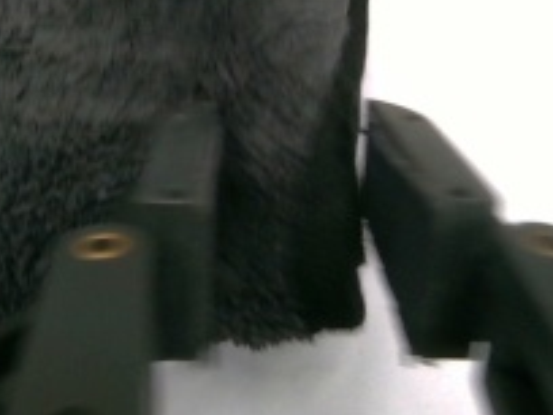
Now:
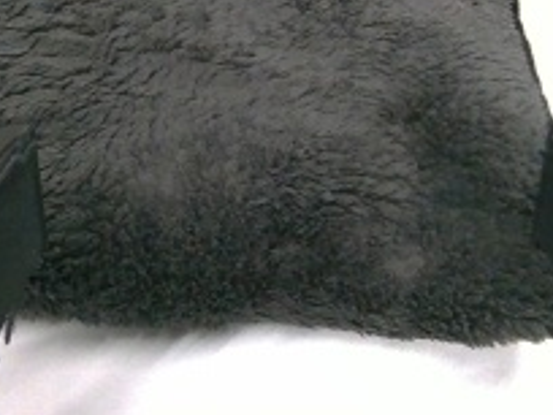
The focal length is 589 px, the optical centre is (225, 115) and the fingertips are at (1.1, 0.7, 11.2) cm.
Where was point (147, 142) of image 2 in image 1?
out of view
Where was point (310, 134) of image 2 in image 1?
[83, 125]
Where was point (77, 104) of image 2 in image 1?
out of view
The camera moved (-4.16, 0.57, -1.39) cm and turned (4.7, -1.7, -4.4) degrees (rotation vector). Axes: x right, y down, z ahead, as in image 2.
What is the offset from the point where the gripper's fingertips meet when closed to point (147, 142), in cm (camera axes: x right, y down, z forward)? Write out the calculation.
Same point in image 1: out of view, so can't triangulate
Depth by eye ≈ 13.0 cm
Right of the camera = (x − centre x) × depth / focal length = (147 − 225) × 13.0 / 589 = -1.7 cm
Down from the camera = (y − centre y) × depth / focal length = (142 − 115) × 13.0 / 589 = 0.6 cm
Offset = (right, down, depth) − fingertips = (-1.7, 0.6, 13.0) − (1.1, 0.7, 11.2) = (-2.8, -0.1, 1.8) cm
If I closed now, would that point be between the fingertips? no
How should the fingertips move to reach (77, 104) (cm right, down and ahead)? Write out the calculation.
Same point in image 1: out of view, so can't triangulate
Depth by eye ≈ 12.2 cm
Right of the camera = (x − centre x) × depth / focal length = (77 − 225) × 12.2 / 589 = -3.1 cm
Down from the camera = (y − centre y) × depth / focal length = (104 − 115) × 12.2 / 589 = -0.2 cm
Offset = (right, down, depth) − fingertips = (-3.1, -0.2, 12.2) − (1.1, 0.7, 11.2) = (-4.2, -0.9, 1.0) cm
If I closed now, would that point be between the fingertips? maybe
